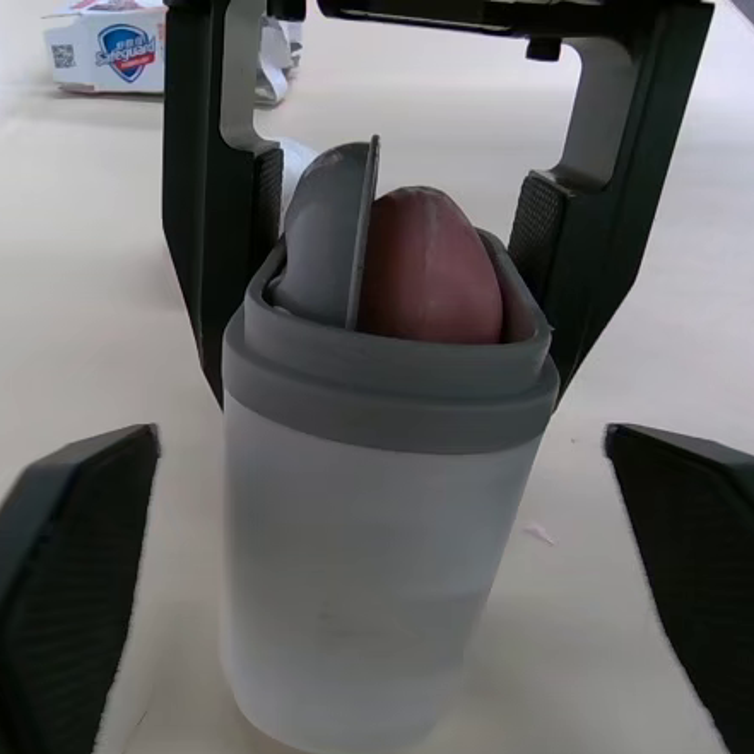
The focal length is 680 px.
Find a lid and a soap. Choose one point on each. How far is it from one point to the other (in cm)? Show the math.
Lid: at (330, 233), depth ≈ 8.3 cm
Soap: at (428, 265), depth ≈ 8.4 cm
Offset in the image plane ≈ 1.3 cm
Depth offset = 8.4 − 8.3 = 0.1 cm
Straight-line distance = √(offset in the image plane² + depth offset²) = √(1.3² + 0.1²) = 1.3 cm
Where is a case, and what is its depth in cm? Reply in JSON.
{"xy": [370, 565], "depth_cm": 8.9}
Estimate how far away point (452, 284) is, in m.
0.08
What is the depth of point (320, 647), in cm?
9.8
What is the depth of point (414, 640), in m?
0.10
